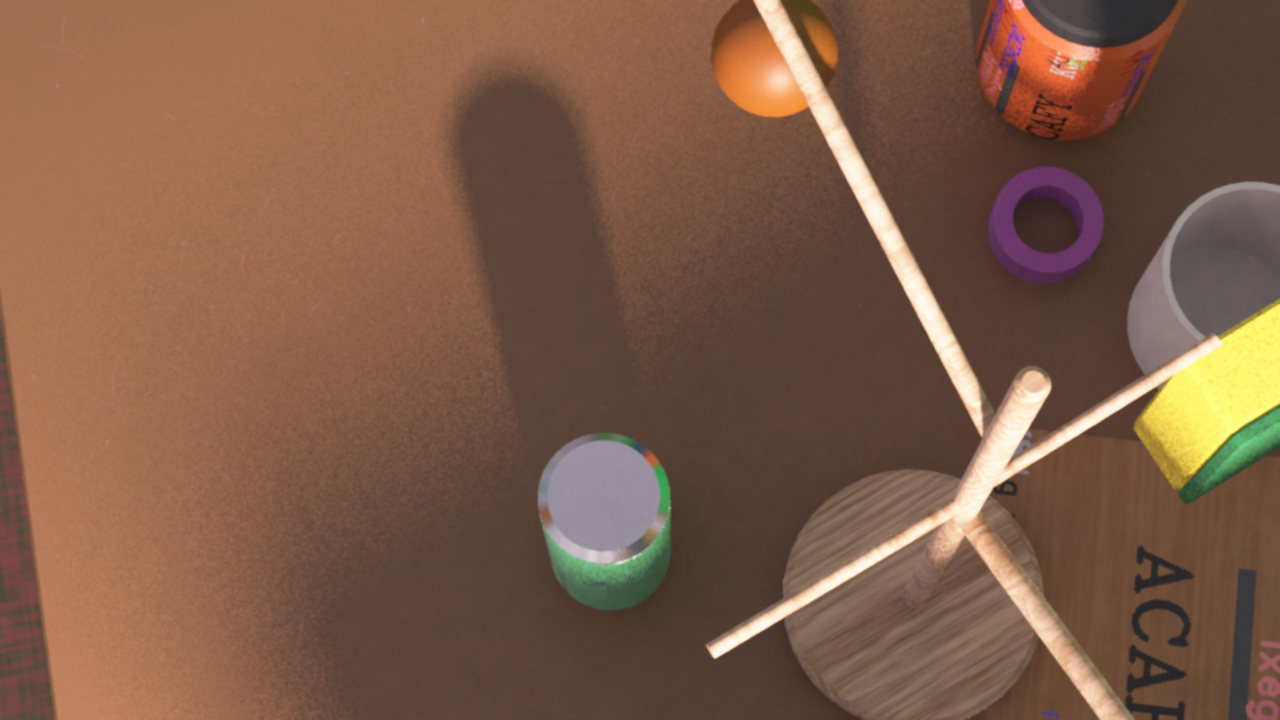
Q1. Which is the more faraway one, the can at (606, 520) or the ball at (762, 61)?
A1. The can.

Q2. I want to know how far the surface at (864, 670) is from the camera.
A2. ~119 centimetres.

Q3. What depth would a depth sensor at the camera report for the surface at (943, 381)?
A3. ~124 centimetres.

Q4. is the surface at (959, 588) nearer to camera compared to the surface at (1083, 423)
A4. Nope.

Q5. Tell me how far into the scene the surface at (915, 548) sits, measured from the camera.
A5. ~120 centimetres.

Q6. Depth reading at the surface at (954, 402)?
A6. ~124 centimetres.

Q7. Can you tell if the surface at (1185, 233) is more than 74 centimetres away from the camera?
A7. Yep.

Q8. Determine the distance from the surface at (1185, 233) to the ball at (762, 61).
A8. ~40 centimetres.

